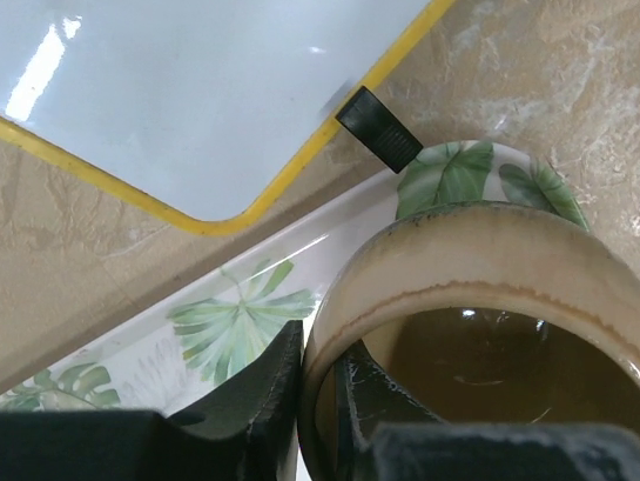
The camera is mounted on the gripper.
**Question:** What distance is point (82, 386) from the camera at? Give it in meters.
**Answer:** 0.230

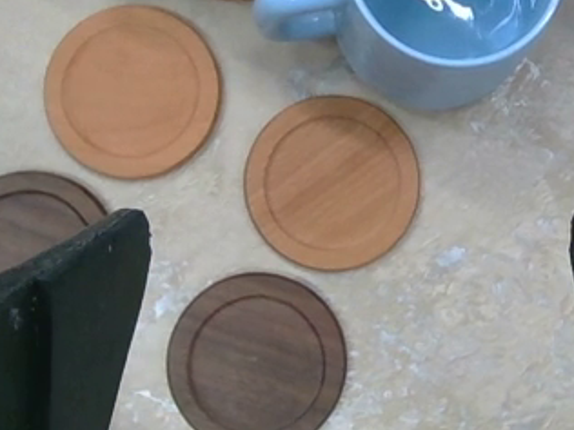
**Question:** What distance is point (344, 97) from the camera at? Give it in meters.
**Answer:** 0.366

